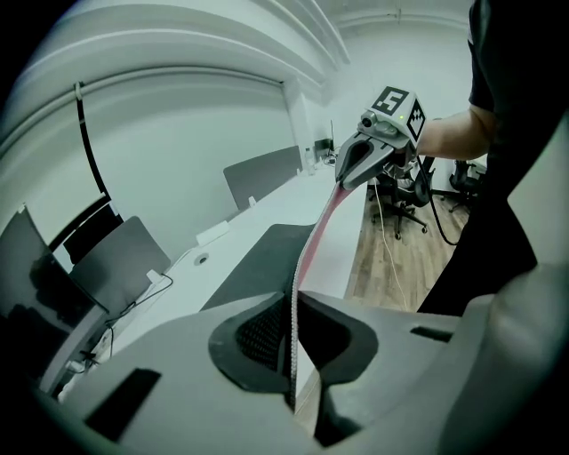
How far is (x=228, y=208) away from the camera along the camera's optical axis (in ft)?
3.059

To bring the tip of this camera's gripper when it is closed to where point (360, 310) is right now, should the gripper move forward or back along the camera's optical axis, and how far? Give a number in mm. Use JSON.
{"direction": "back", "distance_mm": 44}

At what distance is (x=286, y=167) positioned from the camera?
100.4cm

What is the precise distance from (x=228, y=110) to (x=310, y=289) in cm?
120.8

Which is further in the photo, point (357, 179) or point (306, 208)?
point (306, 208)

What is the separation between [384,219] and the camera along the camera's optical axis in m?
1.511

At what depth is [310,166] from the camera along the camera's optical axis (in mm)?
1043

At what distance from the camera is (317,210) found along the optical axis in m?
0.566

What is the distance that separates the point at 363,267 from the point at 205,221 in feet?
4.300

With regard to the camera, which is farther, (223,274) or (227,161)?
(227,161)

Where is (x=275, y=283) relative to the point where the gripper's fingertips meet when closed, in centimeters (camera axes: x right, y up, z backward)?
(-3.3, -8.7, -20.3)

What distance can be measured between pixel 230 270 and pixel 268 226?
23.4 cm

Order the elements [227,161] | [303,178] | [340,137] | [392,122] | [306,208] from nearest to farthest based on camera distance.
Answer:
[392,122] → [306,208] → [227,161] → [303,178] → [340,137]

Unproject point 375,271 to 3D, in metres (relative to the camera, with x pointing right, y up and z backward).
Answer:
(0.782, -0.397, -1.009)

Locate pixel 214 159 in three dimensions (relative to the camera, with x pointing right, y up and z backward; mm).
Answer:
(-471, 444, -786)

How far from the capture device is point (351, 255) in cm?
33.0

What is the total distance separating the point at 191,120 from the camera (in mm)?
594

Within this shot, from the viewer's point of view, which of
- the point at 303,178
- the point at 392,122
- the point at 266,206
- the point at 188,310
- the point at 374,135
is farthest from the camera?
the point at 303,178

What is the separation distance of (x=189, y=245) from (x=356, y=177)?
0.911 metres

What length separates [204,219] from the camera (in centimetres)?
79.4

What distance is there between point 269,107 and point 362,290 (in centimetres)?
185.4

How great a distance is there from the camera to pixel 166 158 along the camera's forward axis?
546 millimetres

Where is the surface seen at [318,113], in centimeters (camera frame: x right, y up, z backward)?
(47.5, 161.0, -156.4)

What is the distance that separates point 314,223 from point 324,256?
0.553ft

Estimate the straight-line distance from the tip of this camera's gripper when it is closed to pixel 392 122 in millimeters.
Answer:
263

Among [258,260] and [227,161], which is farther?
[227,161]

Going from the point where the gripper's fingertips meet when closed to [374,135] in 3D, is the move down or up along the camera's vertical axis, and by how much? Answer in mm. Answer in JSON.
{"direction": "up", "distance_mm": 210}
